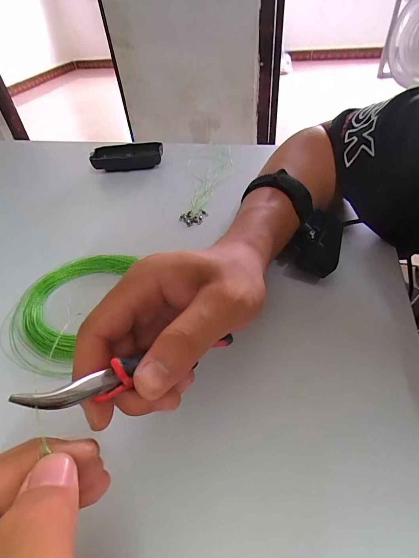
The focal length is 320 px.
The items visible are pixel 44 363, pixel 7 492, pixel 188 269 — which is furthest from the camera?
pixel 44 363

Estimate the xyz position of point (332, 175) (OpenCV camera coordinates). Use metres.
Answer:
(0.125, -0.105, 0.322)

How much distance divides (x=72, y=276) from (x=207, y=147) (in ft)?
1.111

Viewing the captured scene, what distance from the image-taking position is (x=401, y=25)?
3.551ft

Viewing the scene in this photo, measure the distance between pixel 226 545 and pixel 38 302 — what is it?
244 millimetres

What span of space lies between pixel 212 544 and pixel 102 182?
47.6 centimetres

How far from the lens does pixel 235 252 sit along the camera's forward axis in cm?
20.8

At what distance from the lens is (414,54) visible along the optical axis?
1.104 m

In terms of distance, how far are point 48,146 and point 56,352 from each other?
539 millimetres

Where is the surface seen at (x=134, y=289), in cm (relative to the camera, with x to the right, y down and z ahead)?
(-3.9, 0.5, 16.7)

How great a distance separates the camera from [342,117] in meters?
0.329

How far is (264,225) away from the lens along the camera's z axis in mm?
245

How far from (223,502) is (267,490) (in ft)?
0.104

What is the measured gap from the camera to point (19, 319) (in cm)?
28.5

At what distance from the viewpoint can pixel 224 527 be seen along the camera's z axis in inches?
8.07

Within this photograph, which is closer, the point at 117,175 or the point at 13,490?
the point at 13,490

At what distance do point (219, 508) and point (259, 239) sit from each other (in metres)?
0.186

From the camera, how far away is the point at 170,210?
54.4 centimetres

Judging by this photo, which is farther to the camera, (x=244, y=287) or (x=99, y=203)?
(x=99, y=203)

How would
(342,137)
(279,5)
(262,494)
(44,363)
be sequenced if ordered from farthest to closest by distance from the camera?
(279,5) > (342,137) > (44,363) > (262,494)

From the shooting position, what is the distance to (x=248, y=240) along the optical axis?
0.744 ft

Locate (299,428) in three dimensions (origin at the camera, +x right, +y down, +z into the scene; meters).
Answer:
(0.069, 0.115, 0.243)

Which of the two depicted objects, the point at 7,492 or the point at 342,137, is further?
the point at 342,137
